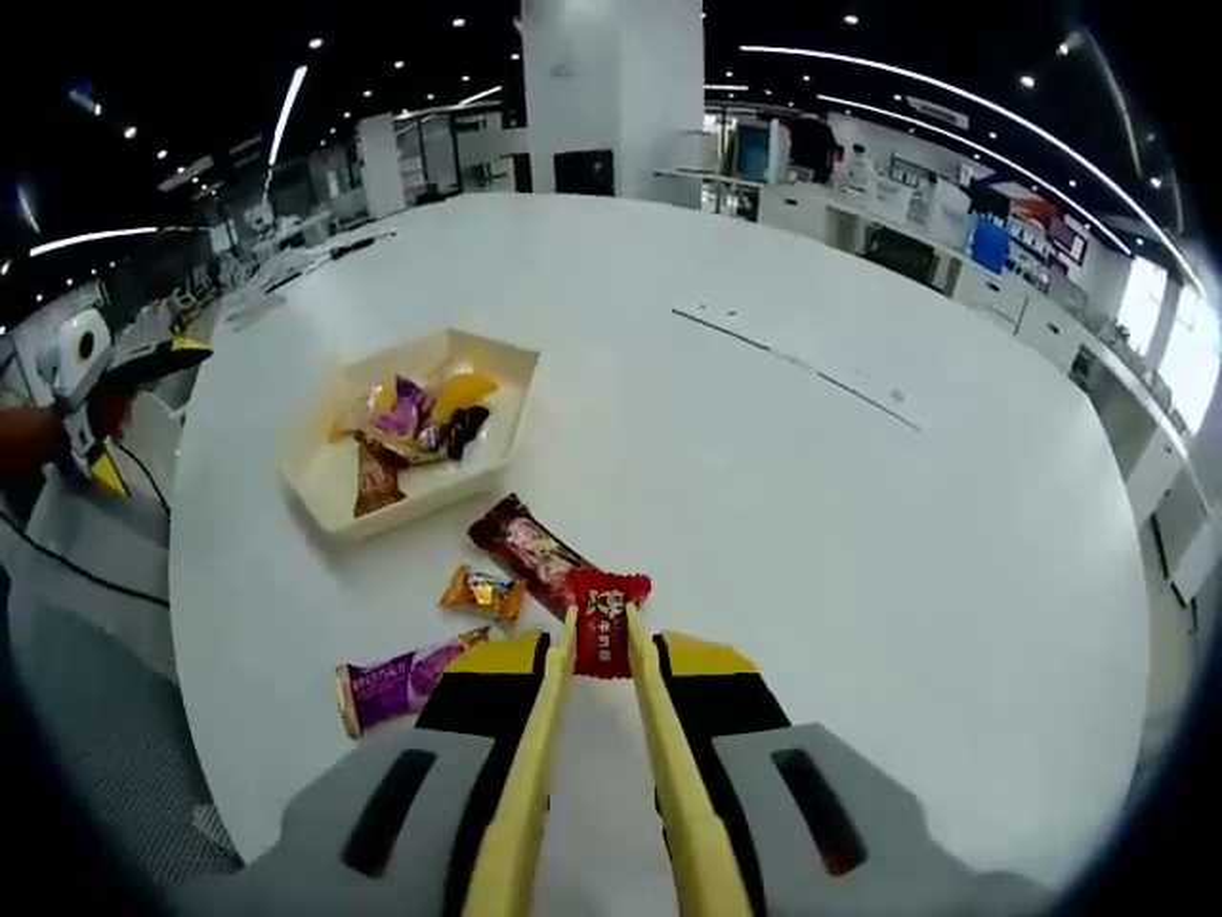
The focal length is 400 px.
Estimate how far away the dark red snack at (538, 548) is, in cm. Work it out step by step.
Real size ≈ 2.9 cm
Opposite edges: (514, 574), (552, 534)
Size in the image = √((552 − 514)² + (574 − 534)²) = 55 px
Distance = focal length × real size / size in the image = 400 × 2.9 / 55 = 21.1 cm
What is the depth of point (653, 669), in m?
0.081
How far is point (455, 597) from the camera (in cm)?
18.7
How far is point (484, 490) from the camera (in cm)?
23.0
